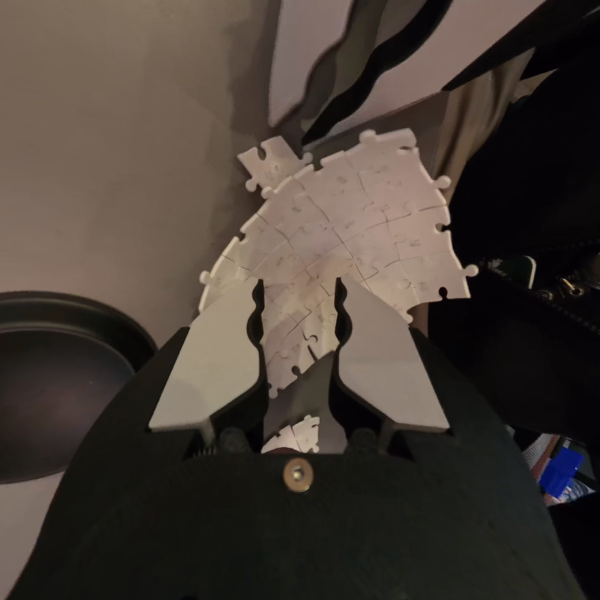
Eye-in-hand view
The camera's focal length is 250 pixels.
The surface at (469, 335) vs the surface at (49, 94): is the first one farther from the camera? Yes.
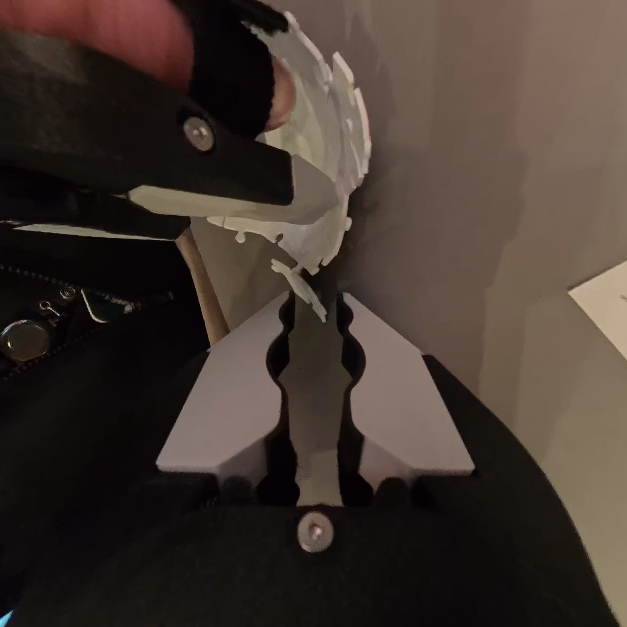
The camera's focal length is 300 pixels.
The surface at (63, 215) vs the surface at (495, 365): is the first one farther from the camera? No.
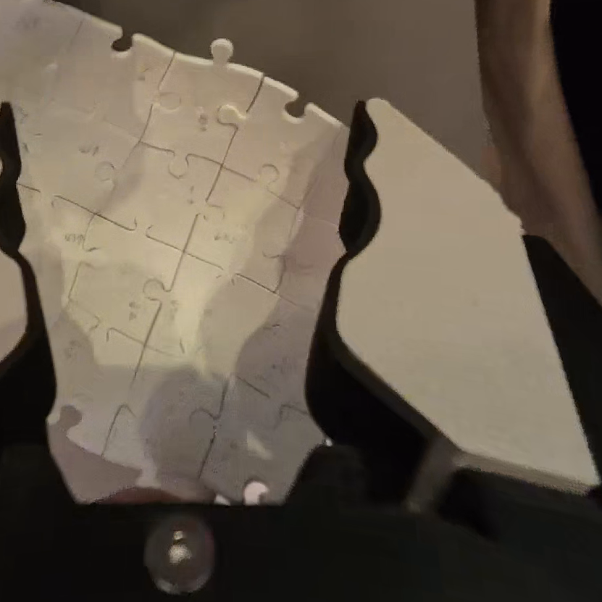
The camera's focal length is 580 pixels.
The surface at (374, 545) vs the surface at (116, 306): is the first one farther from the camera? No.
